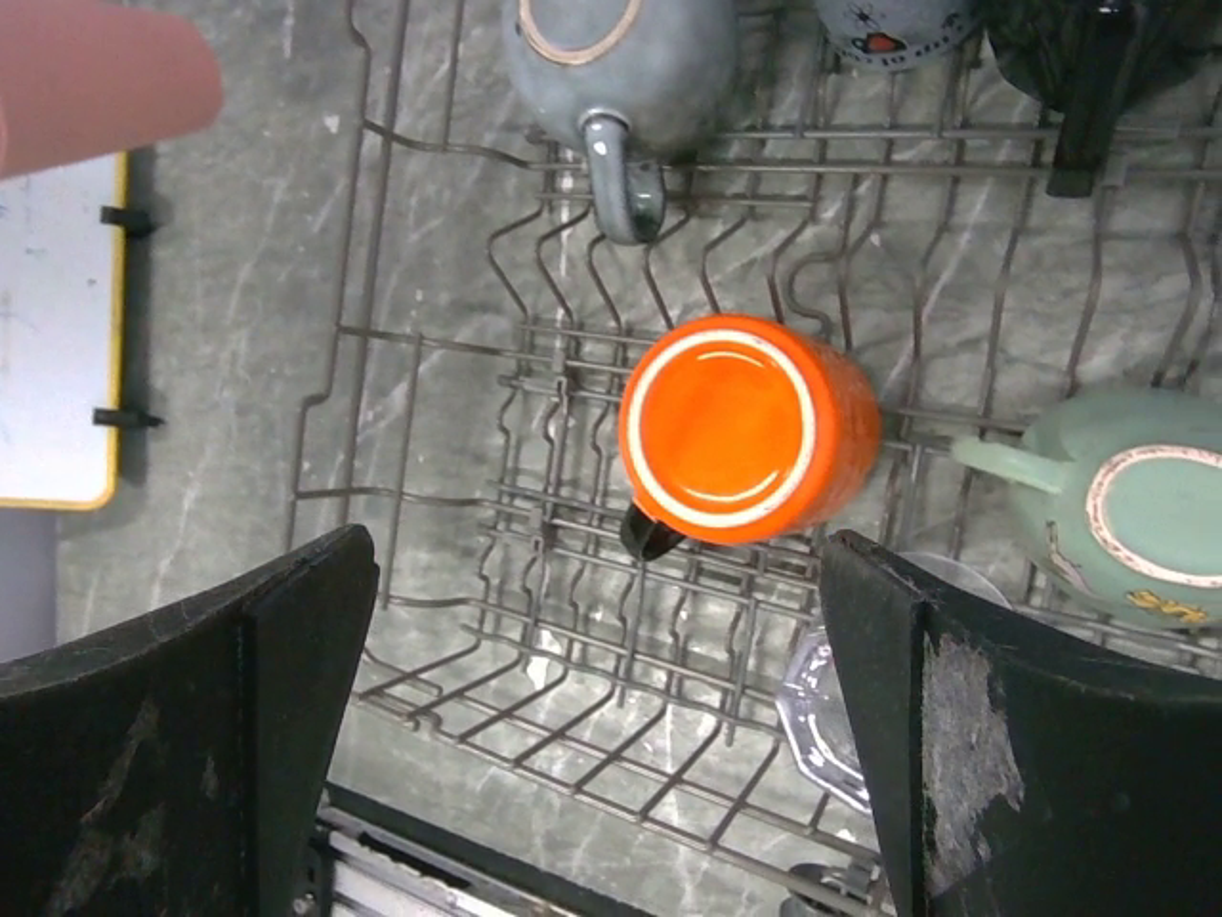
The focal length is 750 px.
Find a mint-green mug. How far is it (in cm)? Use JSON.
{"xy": [1146, 501], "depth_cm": 23.0}
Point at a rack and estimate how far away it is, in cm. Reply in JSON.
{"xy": [365, 344], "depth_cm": 46.5}
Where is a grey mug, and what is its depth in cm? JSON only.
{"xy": [623, 48], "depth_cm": 27.8}
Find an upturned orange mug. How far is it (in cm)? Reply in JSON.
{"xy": [749, 426], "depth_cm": 26.5}
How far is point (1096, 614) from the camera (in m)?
0.296
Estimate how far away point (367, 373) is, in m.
0.472
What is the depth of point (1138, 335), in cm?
28.8
